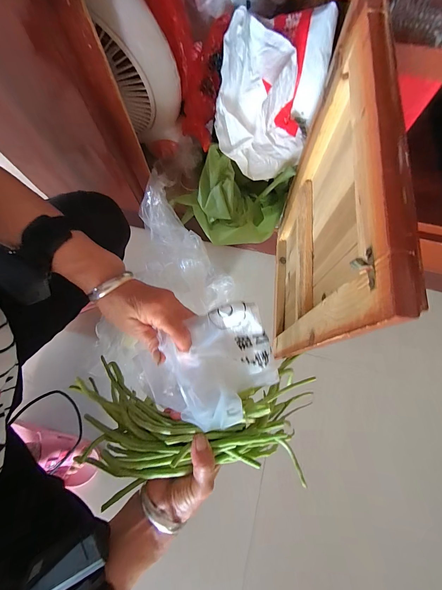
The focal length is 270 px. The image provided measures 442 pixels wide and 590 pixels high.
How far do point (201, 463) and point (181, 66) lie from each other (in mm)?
618

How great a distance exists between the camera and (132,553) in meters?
0.258

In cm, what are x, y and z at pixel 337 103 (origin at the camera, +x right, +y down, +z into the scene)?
(12.0, -19.7, 27.3)

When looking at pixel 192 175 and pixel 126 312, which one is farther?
pixel 192 175

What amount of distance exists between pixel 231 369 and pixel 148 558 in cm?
20.0

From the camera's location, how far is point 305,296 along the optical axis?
13.39 inches

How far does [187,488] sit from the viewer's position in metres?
0.275

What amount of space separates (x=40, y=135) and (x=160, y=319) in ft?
1.533

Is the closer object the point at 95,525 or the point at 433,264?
the point at 95,525

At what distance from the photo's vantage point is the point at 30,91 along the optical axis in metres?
0.414

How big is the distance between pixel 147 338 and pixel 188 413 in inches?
3.42

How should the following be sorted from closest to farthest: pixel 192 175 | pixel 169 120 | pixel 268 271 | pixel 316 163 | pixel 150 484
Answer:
pixel 150 484 → pixel 316 163 → pixel 169 120 → pixel 192 175 → pixel 268 271

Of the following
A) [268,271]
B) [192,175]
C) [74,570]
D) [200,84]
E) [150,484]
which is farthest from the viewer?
[268,271]

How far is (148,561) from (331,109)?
0.499m

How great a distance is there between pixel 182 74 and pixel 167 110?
63mm

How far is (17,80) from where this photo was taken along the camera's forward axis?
0.396 meters

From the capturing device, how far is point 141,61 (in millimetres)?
431

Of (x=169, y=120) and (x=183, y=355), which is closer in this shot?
(x=183, y=355)

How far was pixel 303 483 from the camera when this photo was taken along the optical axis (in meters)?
0.333

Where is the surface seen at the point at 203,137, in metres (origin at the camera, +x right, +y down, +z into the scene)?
(-0.033, -0.301, 0.506)

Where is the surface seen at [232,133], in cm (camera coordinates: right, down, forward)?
(1.7, -24.1, 39.6)

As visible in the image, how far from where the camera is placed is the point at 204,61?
18.84 inches

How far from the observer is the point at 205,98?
49.3 cm
